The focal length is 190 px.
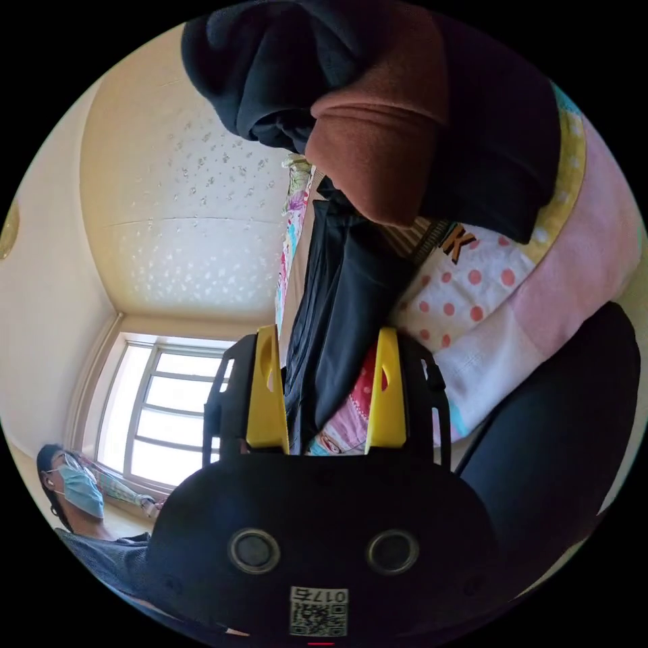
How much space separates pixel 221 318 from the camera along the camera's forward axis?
2472mm

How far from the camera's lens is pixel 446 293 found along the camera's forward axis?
11.8 cm

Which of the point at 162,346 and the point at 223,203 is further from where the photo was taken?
the point at 162,346

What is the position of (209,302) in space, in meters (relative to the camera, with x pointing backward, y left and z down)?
(-2.221, 1.512, -0.376)

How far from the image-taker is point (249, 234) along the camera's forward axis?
1.624m

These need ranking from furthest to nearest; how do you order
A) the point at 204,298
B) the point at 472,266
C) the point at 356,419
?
the point at 204,298
the point at 356,419
the point at 472,266

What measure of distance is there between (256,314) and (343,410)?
8.147ft

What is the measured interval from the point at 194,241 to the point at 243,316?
3.960ft

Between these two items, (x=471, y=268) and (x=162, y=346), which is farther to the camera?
(x=162, y=346)

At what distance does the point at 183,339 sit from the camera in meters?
2.187

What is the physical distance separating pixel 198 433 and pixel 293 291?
80.04 inches

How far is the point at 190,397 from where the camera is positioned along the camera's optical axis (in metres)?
1.938

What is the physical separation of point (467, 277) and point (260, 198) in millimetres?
1812

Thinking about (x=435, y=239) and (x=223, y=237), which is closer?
(x=435, y=239)

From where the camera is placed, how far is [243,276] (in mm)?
2005

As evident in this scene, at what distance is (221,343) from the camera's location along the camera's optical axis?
2.358 meters

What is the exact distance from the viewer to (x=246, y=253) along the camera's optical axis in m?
1.787

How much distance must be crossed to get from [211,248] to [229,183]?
71.0 centimetres

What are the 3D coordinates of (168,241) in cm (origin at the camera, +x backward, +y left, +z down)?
(-147.1, 165.6, -94.8)

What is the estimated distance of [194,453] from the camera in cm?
152.5

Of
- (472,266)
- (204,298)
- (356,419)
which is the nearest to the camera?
(472,266)

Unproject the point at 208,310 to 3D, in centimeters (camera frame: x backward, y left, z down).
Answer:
(-230.8, 159.0, -28.9)

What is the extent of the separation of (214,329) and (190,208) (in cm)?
159.3
